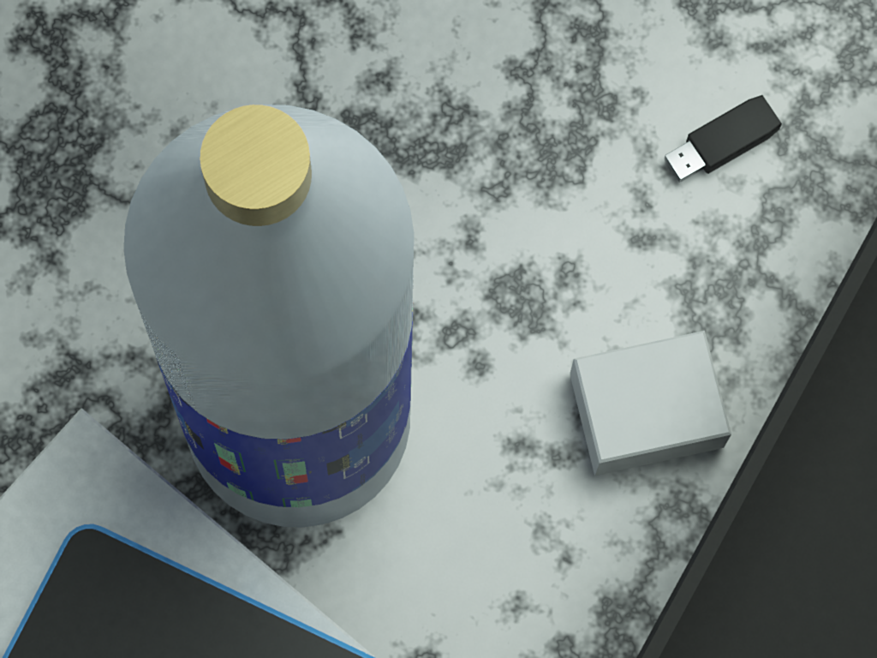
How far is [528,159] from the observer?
1025 mm

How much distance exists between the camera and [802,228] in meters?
1.019

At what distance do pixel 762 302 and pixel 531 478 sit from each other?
0.384ft

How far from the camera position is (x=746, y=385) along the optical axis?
1002 mm

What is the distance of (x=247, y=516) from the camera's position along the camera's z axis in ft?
3.232

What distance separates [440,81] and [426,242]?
0.068 meters

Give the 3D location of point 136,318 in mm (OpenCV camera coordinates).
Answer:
(-119, -4, 1005)

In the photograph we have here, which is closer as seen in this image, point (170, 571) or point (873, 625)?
point (170, 571)

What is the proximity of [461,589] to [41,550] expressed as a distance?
0.165 metres

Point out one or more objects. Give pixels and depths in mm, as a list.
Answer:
- bottle (279, 308): 737 mm
- USB stick (724, 138): 1019 mm

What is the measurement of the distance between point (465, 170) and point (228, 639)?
22.9cm

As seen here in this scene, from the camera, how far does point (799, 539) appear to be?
38.71 inches

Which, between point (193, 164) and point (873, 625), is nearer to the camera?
point (193, 164)

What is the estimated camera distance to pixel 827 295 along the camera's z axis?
39.85 inches

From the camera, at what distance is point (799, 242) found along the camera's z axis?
101.8 centimetres

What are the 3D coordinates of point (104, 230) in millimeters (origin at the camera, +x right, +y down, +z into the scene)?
(-133, -39, 1015)

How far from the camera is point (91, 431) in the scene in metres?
0.928

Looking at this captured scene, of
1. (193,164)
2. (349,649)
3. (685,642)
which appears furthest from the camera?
(685,642)
